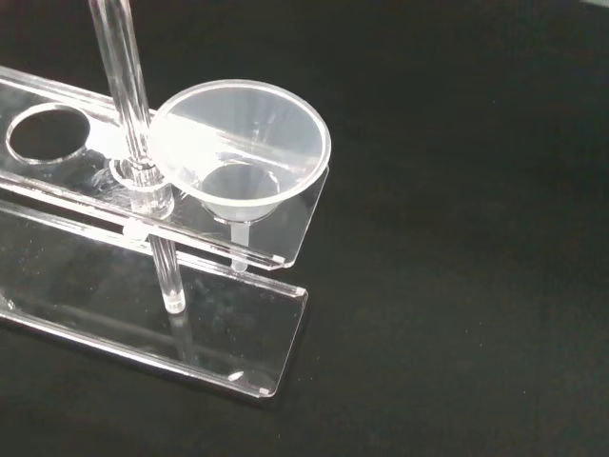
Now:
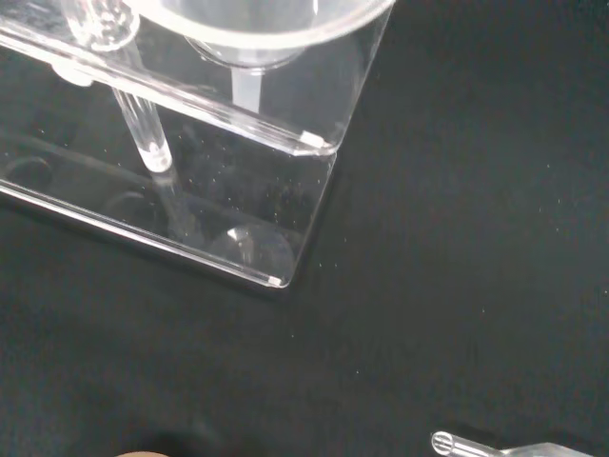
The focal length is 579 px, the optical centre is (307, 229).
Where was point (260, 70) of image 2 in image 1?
[248, 223]
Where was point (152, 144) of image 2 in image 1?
[172, 291]
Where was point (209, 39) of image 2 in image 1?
[218, 202]
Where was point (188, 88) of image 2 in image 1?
[206, 234]
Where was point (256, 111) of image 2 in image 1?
[246, 245]
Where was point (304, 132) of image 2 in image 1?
[274, 255]
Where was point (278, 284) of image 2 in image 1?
[267, 393]
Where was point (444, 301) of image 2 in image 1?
[398, 404]
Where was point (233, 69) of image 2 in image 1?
[232, 224]
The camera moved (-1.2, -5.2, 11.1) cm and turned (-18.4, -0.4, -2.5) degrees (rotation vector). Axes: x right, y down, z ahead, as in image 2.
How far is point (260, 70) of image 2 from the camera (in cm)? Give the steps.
Same point in image 1: (248, 223)
Lens distortion: small
Without the rotation = (248, 223) rotated by (18.4, 0.4, 2.5) degrees = (253, 27)
Parallax in y = 27 - 70 = -43 px
Pixels from centre = 27 - 229 = -202 px
Depth = (focal length * move down - pixels from centre * move ahead) / parallax = (579 * (-5.2) - (-202) * 11.1) / (-43) = (-3010.8 - (-2242.2)) / (-43) = -768.6 / (-43) = 17.9 cm
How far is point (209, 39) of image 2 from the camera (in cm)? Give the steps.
Same point in image 1: (218, 202)
Lens distortion: small
Without the rotation = (218, 202) rotated by (18.4, 0.4, 2.5) degrees = (222, 2)
Parallax in y = 2 - 39 = -37 px
Pixels from centre = 2 - 229 = -227 px
Depth = (focal length * move down - pixels from centre * move ahead) / parallax = (579 * (-5.2) - (-227) * 11.1) / (-37) = (-3010.8 - (-2519.7)) / (-37) = -491.1 / (-37) = 13.3 cm
